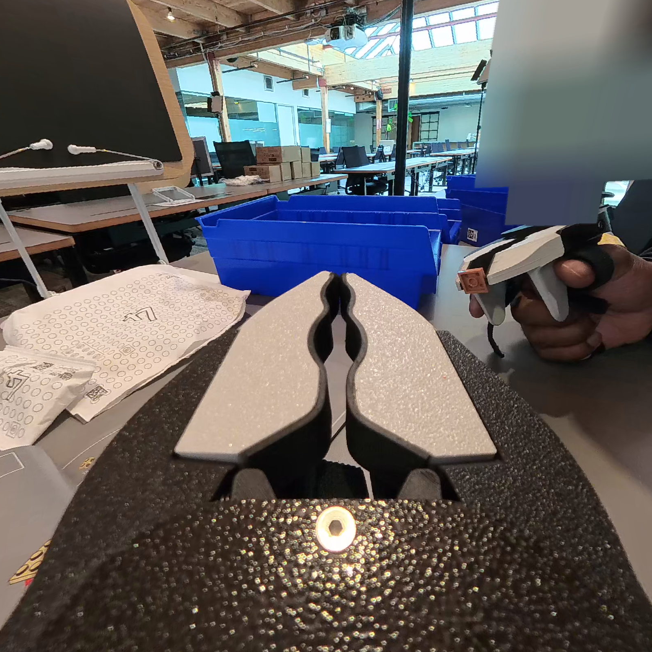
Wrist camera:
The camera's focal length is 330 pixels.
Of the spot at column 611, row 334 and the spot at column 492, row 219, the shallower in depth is the spot at column 611, row 334.
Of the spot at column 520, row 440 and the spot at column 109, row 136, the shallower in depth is the spot at column 520, row 440.
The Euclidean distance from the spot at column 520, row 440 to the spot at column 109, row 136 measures 0.54 m.
